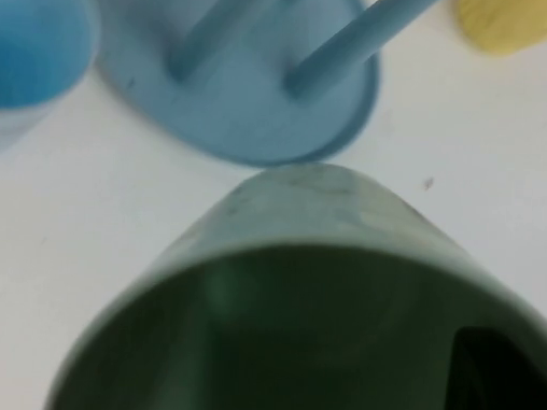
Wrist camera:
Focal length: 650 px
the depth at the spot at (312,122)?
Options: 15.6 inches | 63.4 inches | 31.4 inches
15.6 inches
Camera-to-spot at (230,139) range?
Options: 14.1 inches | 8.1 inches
14.1 inches
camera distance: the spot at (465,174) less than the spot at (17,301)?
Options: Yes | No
No
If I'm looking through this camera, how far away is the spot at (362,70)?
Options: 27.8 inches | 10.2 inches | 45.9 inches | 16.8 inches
16.8 inches
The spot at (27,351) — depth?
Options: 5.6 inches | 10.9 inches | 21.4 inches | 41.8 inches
10.9 inches
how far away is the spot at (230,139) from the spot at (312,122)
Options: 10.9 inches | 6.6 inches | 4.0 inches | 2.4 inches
2.4 inches
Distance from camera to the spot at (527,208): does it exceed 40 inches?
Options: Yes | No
No
